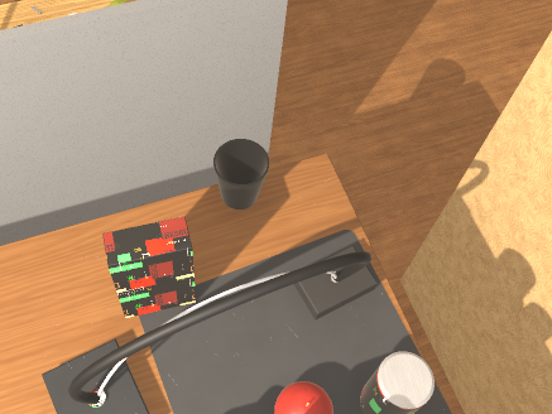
**How much farther than the box at [152, 266] is the point at [190, 71] from the camera?**
Approximately 34.4 centimetres

**Estimate how far the can at [397, 389] lies from the box at [152, 266] in the physical scene.**
Approximately 31.6 centimetres

**How far away from the viewer does the can at [397, 389] sit?**
Approximately 81.2 centimetres

